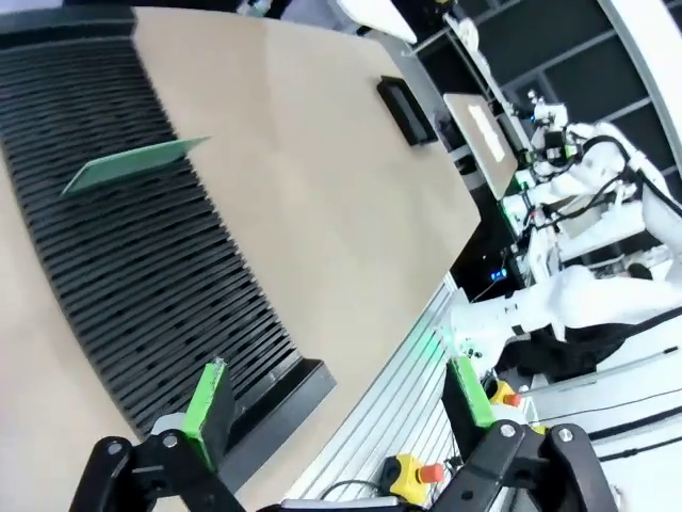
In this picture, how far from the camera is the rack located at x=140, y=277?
Around 0.287 m.
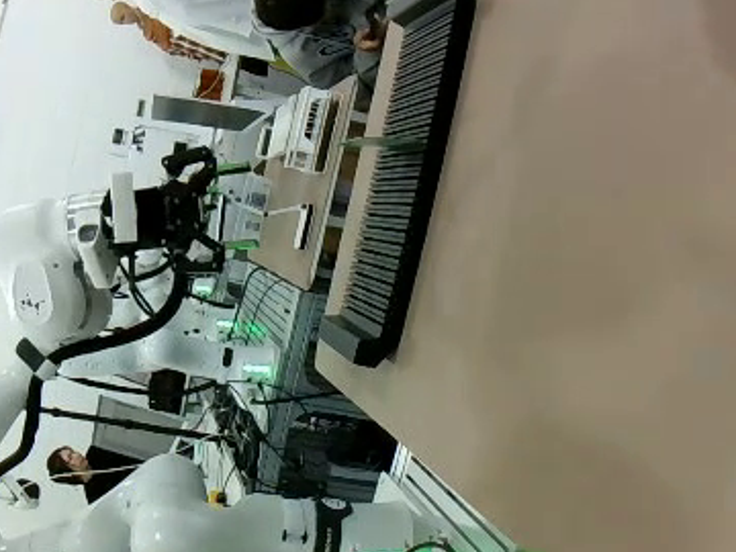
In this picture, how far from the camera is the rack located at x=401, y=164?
Around 0.908 m.
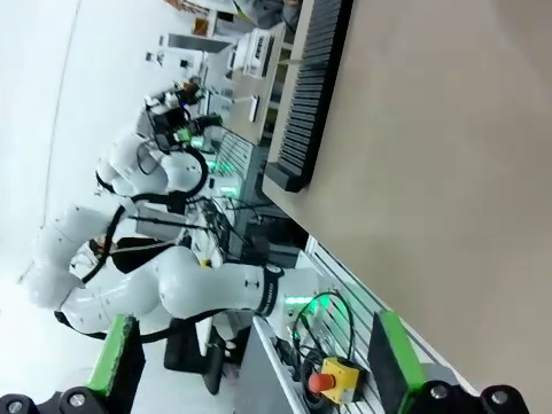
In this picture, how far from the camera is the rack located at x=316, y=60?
Around 0.840 m.
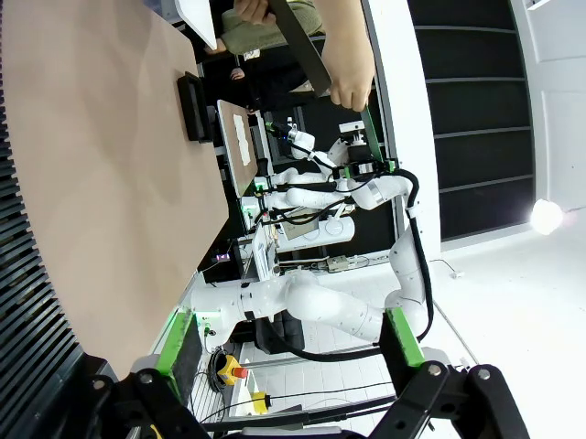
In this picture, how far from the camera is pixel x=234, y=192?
Around 1.946 m.
